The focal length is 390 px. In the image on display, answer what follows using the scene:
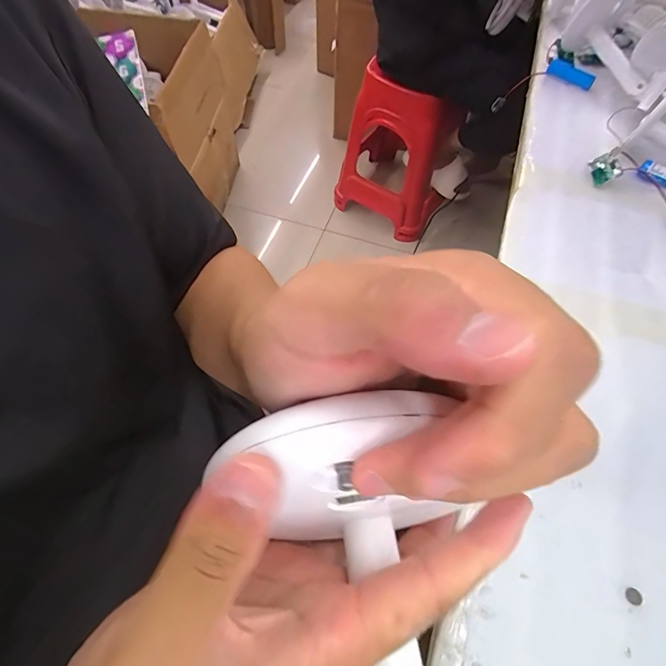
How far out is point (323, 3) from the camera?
2047 mm

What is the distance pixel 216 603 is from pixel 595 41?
31.21 inches

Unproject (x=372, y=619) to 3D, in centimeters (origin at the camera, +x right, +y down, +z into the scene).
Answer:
(1.2, 8.6, 11.8)

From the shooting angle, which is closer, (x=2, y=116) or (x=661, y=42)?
(x=2, y=116)

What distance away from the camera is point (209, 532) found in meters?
0.10

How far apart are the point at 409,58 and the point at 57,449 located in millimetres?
1250

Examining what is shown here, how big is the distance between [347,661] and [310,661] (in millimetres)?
11

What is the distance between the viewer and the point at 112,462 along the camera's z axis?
8.84 inches

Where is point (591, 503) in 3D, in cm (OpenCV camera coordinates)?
(19.0, 12.5, 29.0)

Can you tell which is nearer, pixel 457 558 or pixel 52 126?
pixel 457 558

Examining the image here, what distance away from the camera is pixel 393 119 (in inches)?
46.93

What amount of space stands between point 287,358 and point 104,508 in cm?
18.6

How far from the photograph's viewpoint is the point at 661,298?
0.39 metres

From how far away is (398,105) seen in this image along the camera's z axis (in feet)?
3.83

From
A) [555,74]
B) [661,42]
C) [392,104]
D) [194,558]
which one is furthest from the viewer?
[392,104]

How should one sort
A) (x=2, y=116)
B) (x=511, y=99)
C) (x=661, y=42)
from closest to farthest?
1. (x=2, y=116)
2. (x=661, y=42)
3. (x=511, y=99)

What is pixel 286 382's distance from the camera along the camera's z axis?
112 mm

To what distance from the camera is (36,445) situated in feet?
0.59

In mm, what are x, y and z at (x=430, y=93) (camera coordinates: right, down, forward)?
(274, -674, 1106)

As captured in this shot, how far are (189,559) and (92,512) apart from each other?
152mm

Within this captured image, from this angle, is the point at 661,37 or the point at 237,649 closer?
the point at 237,649

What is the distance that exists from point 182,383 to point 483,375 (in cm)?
24.0

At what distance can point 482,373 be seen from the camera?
0.07 meters
